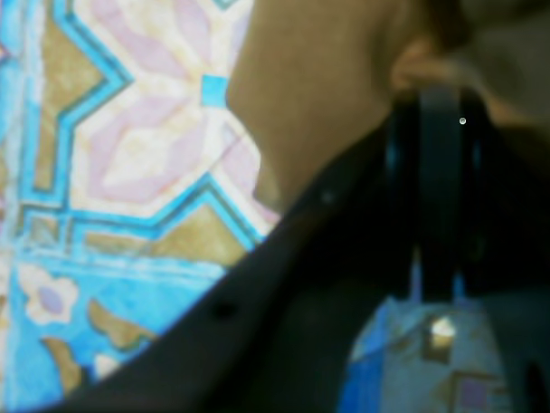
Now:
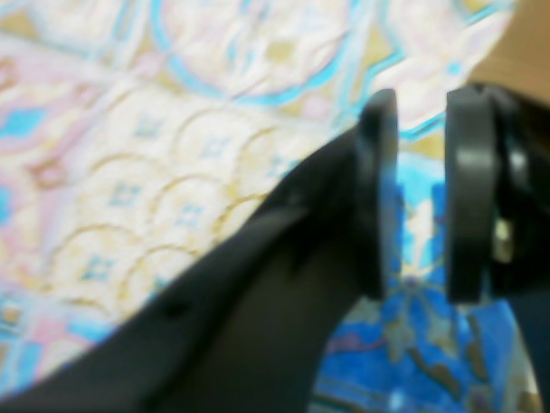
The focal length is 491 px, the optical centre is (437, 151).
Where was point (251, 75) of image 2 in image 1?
out of view
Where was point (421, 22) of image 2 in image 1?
[139, 14]
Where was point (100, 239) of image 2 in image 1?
out of view
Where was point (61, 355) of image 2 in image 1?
out of view
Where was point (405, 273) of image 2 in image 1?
out of view
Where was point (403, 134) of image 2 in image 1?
[142, 228]
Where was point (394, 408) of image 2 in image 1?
out of view
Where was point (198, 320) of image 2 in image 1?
on the gripper
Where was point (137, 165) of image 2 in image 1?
out of view
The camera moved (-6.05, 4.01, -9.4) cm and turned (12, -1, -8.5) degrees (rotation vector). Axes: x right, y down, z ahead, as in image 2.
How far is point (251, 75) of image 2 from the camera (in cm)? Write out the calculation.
In image 1: out of view, so can't triangulate
Depth ≈ 21.0 cm
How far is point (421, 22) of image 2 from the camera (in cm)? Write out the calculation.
In image 1: (139, 14)
Lens distortion: small
Corrected for the turn = (139, 14) rotated by (-12, 1, 8.5) degrees = (178, 81)
Disparity in x = 178 − 421 = -243 px
Pixels from centre = 178 − 437 = -259 px
Depth = (focal length × move right − pixels from centre × move ahead) ÷ disparity = (491 × (-6.05) − (-259) × (-9.4)) ÷ (-243) = (-2970.55 − 2434.6) ÷ (-243) = -5405.15 ÷ (-243) = 22.2 cm
